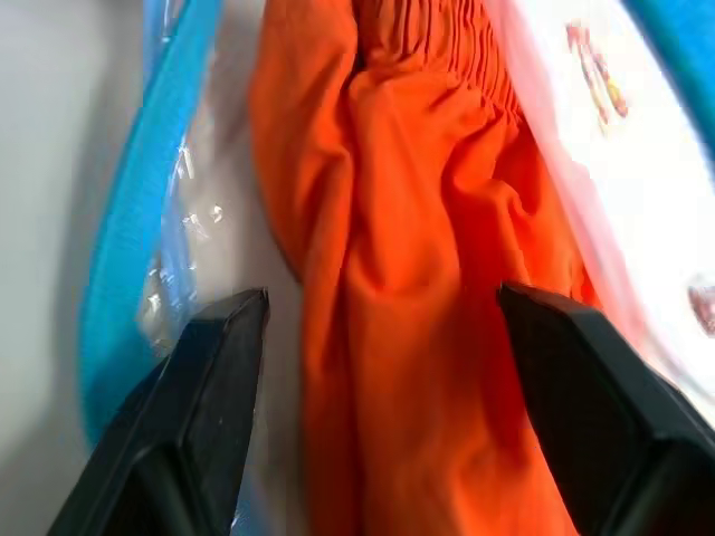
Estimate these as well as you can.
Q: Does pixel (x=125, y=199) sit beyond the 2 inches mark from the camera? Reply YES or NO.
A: YES
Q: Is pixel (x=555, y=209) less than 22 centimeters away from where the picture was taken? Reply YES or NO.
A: YES
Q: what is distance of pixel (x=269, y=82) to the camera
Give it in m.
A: about 0.107 meters
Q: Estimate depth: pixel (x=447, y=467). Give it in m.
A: about 0.082 meters
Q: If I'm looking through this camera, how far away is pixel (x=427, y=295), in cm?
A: about 9.4 centimeters
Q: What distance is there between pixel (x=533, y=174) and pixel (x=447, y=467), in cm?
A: about 9.1 centimeters
